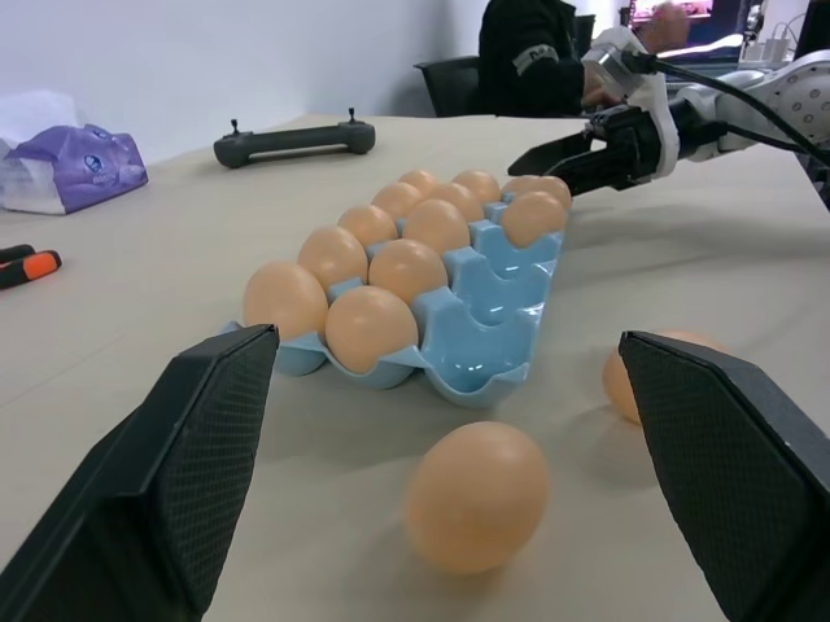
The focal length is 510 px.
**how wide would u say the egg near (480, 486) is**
37 millimetres

